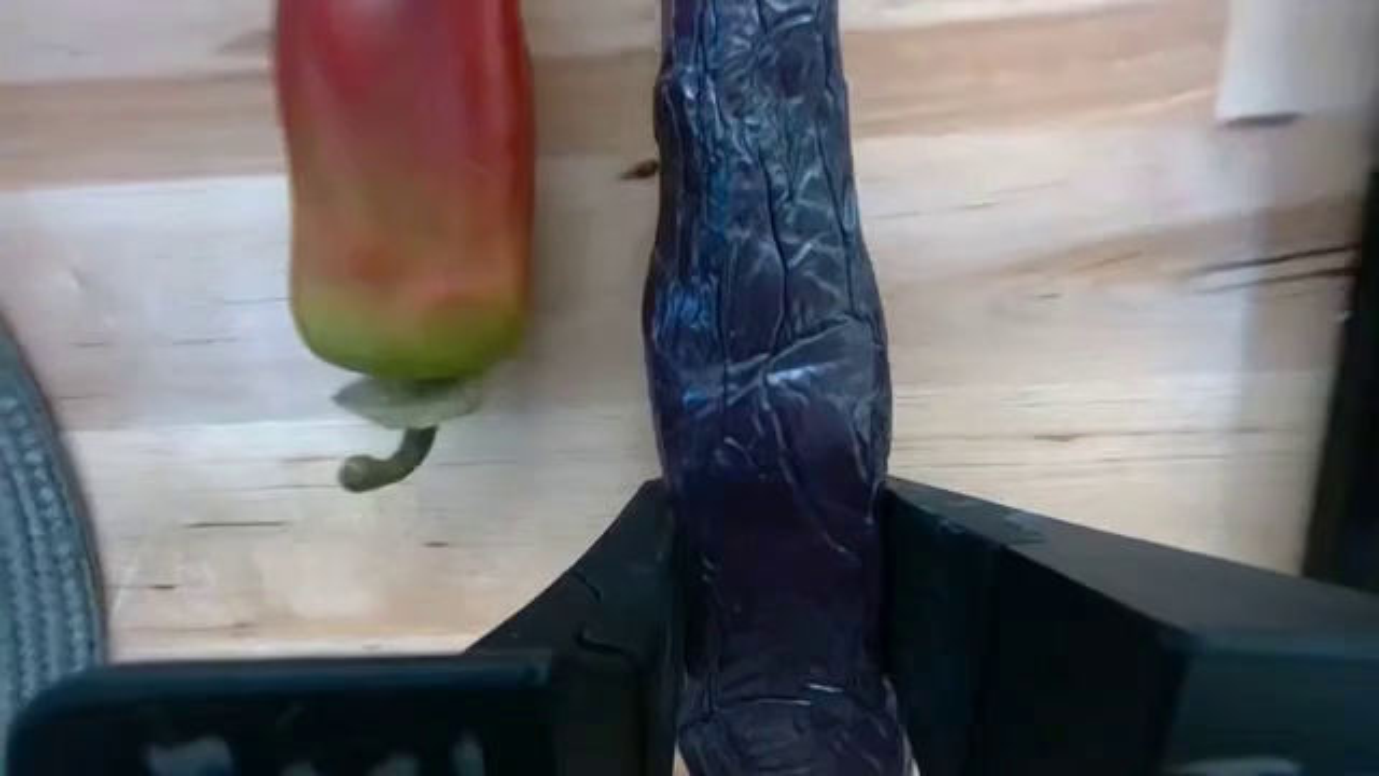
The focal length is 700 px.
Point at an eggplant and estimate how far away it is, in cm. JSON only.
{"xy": [763, 322], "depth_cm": 8.5}
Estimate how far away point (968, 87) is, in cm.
11.8
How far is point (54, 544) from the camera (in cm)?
13.8
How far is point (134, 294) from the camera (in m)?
0.126
